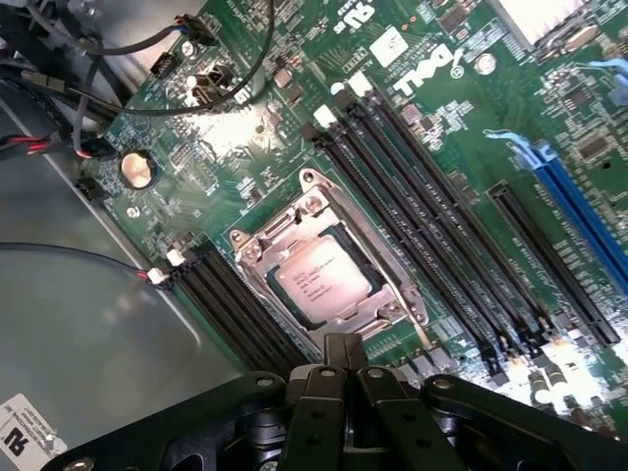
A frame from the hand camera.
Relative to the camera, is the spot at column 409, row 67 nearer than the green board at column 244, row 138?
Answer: Yes.
